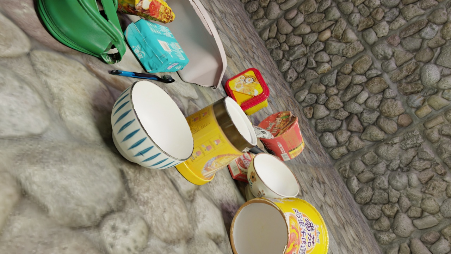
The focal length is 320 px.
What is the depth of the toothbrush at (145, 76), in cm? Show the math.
Edges: (109, 73), (174, 79)
Actual size parallel to the image plane ≈ 11.2 cm
Size in the image = √((174 − 109)² + (79 − 73)²) = 65 px
Depth = focal length × actual size / size in the image = 320 × 11.2 / 65 = 55.1 cm
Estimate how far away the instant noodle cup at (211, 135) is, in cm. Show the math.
Edges: (175, 167), (245, 113)
Actual size parallel to the image plane ≈ 14.5 cm
Size in the image = √((245 − 175)² + (167 − 113)²) = 88 px
Depth = focal length × actual size / size in the image = 320 × 14.5 / 88 = 52.7 cm
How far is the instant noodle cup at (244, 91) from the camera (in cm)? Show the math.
Edges: (238, 73), (258, 110)
Actual size parallel to the image plane ≈ 12.9 cm
Size in the image = √((258 − 238)² + (110 − 73)²) = 42 px
Depth = focal length × actual size / size in the image = 320 × 12.9 / 42 = 98.3 cm
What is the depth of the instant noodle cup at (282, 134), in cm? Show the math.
Edges: (275, 112), (288, 160)
Actual size parallel to the image plane ≈ 15.4 cm
Size in the image = √((288 − 275)² + (160 − 112)²) = 50 px
Depth = focal length × actual size / size in the image = 320 × 15.4 / 50 = 98.6 cm
